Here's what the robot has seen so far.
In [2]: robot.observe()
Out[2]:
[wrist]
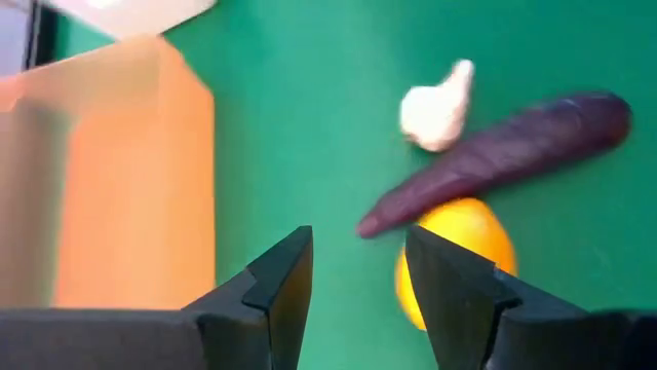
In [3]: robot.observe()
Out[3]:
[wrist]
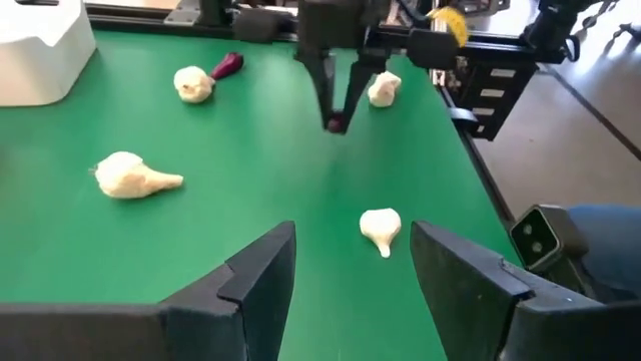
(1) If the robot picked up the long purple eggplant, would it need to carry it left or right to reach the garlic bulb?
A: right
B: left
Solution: B
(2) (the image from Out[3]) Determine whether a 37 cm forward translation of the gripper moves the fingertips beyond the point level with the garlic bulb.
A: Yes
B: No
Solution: A
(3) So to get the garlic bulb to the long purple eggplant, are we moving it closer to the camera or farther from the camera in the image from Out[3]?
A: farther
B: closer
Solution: A
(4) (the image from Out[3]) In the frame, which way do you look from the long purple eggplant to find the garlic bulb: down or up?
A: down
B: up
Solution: A
